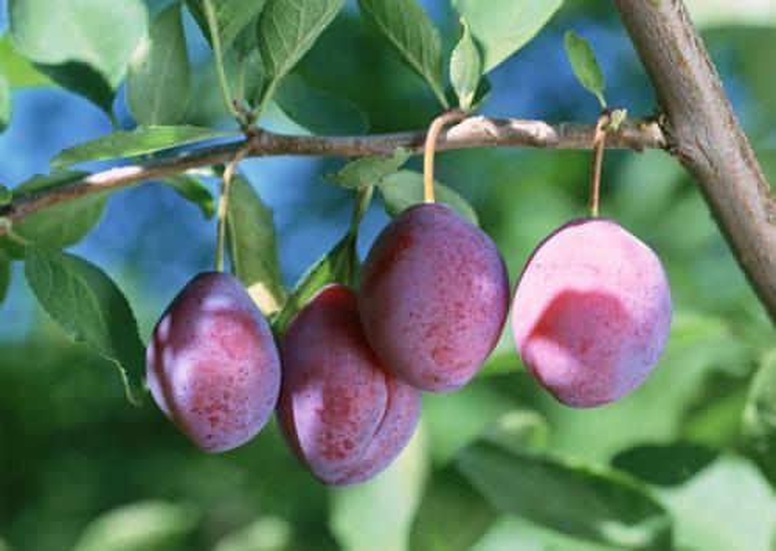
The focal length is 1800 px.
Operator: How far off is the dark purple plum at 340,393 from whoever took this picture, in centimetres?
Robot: 45.1 centimetres.
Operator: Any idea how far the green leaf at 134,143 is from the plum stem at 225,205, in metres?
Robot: 0.039 metres.
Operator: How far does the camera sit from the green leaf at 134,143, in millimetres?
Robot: 433 millimetres.
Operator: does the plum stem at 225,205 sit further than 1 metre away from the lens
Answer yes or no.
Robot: No.
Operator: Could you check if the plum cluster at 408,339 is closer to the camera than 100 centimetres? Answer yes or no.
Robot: Yes.
